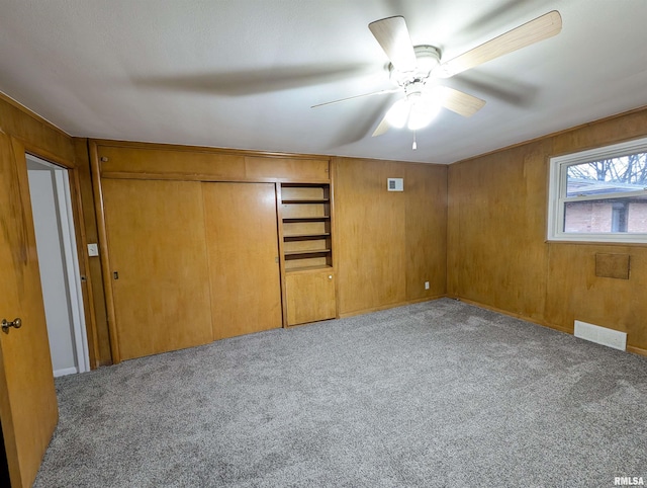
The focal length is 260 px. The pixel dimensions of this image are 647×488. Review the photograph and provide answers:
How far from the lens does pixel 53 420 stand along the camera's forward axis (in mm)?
1808

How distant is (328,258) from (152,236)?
2189mm

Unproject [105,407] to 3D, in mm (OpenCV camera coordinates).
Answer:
(-1697, 1272, 2051)

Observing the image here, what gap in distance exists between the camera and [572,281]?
9.57ft

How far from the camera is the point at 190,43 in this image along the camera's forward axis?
129cm

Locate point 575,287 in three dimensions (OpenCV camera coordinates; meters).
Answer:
(2.77, 0.47, 2.89)

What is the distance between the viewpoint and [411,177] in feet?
13.6

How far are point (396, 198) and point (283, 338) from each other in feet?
8.49

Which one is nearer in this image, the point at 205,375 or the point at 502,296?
the point at 205,375

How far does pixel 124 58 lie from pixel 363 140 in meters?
2.13

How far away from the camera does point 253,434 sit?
5.68ft

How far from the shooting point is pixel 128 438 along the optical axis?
1731mm

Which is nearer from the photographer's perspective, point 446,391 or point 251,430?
point 251,430

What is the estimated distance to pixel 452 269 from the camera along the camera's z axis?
444 cm

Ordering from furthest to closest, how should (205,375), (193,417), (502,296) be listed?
(502,296) → (205,375) → (193,417)

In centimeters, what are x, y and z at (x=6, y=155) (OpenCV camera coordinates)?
(-186, -52, 154)

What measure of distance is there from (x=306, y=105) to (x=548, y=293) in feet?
11.3

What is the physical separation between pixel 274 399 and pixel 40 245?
2.55 metres

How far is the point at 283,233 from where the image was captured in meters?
3.55

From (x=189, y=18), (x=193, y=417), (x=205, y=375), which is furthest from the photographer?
(x=205, y=375)

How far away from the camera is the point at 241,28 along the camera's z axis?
121 centimetres

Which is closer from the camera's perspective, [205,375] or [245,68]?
[245,68]

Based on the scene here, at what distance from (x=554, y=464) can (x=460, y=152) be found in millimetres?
3340
